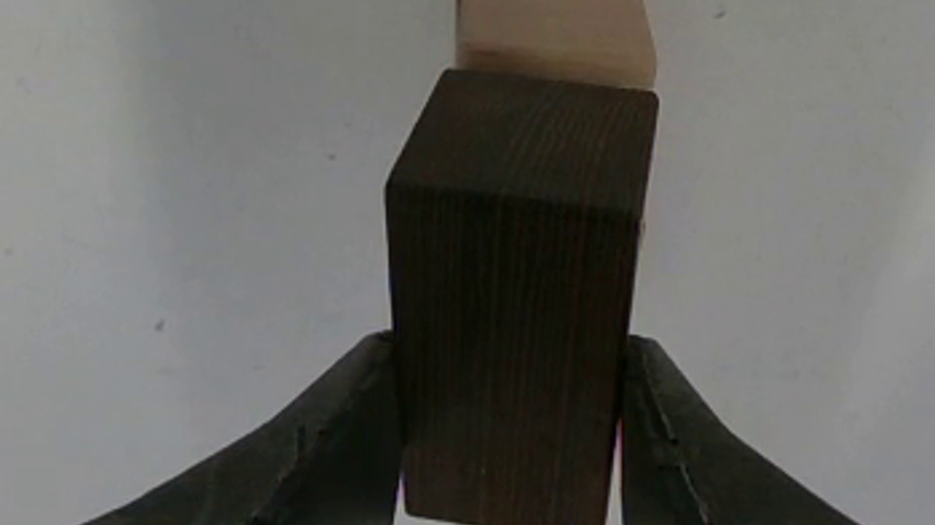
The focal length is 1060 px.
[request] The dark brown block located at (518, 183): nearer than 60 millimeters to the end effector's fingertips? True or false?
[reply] true
